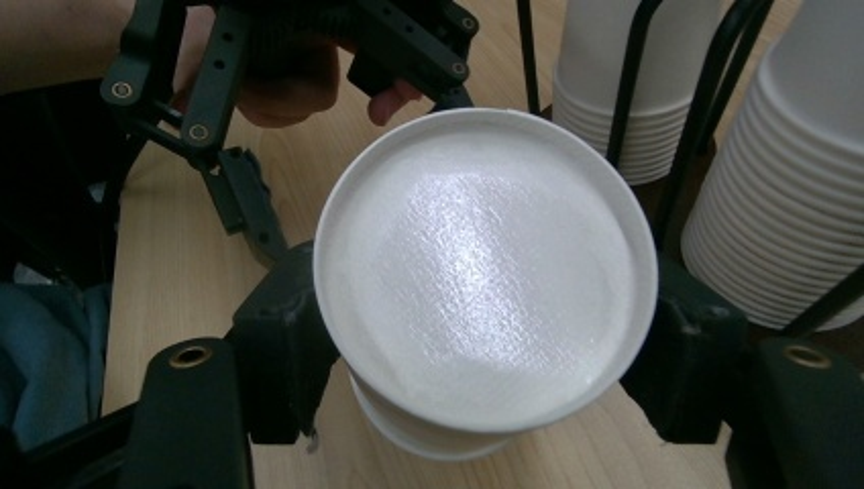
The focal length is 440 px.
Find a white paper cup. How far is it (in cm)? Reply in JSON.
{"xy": [488, 259], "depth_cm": 7.5}
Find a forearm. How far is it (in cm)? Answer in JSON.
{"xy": [58, 33], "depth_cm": 22.8}
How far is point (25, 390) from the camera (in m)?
0.23
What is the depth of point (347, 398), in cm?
21.8
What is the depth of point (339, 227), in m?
0.08
